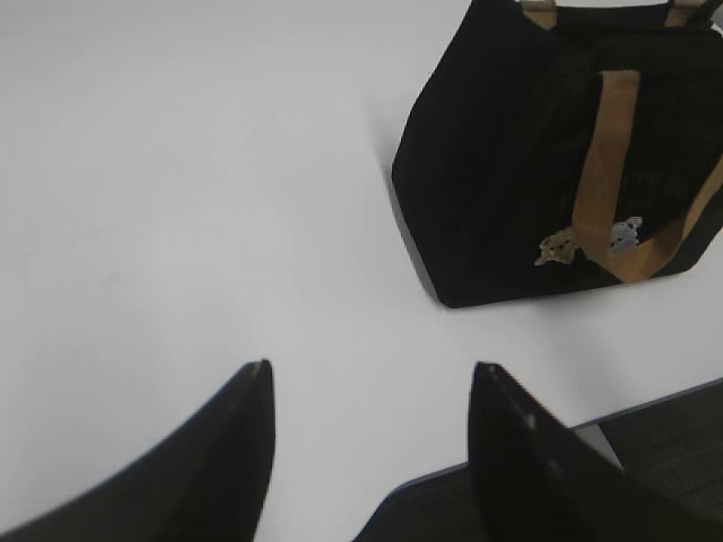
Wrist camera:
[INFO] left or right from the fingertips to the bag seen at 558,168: Right
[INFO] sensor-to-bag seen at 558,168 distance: 30.9cm
